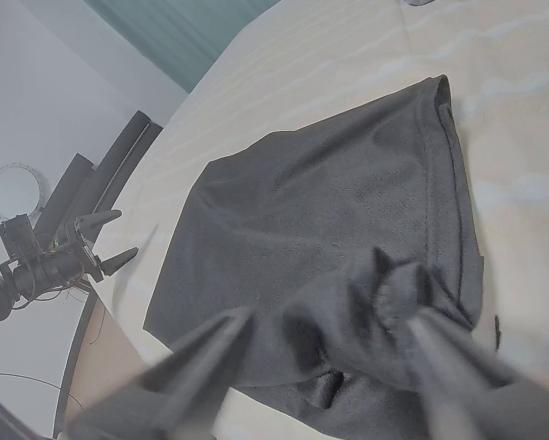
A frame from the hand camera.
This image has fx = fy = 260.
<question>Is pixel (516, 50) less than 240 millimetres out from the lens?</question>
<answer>yes</answer>
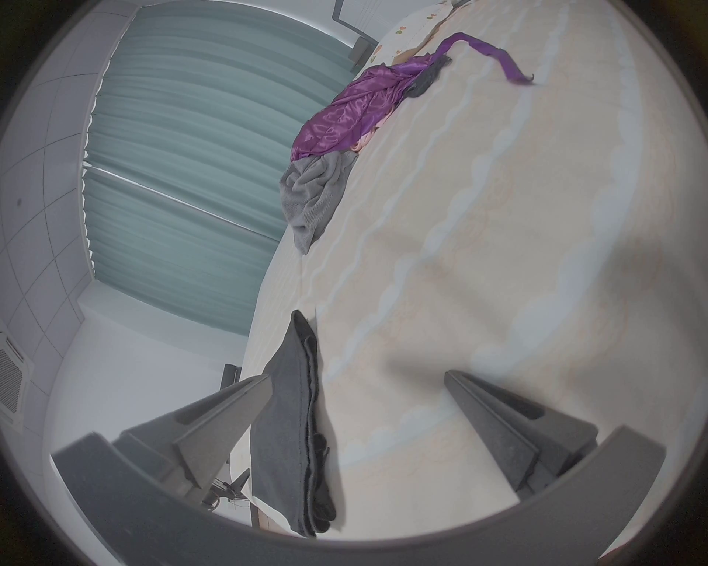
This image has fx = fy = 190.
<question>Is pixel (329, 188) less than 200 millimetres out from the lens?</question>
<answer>no</answer>
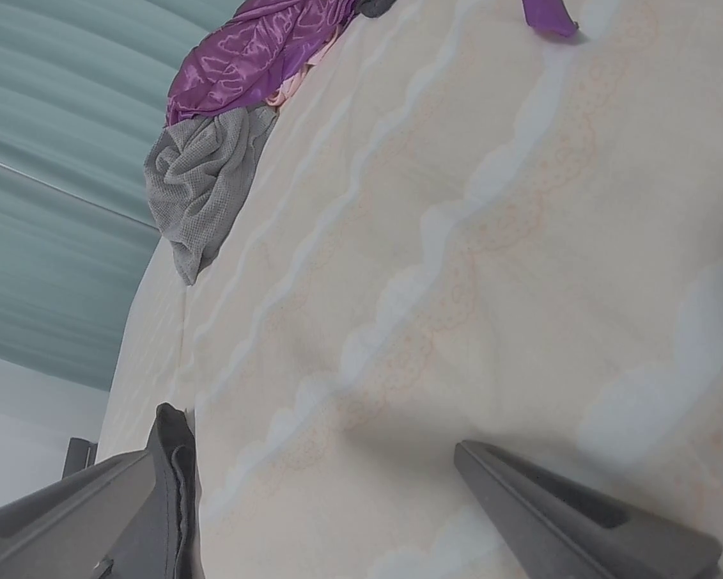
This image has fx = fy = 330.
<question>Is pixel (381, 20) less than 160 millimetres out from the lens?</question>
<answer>no</answer>
